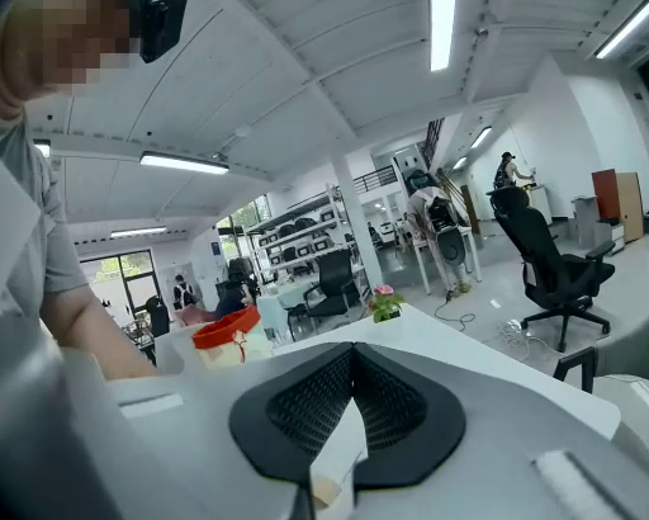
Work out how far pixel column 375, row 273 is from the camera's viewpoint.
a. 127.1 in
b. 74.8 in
a
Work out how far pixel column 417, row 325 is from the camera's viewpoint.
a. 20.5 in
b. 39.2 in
a
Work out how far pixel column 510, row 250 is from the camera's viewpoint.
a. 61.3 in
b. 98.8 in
b
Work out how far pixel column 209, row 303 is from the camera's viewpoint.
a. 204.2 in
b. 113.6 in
a
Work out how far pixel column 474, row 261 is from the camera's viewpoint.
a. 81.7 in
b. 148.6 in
a
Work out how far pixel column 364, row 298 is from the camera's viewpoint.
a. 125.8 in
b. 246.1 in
a
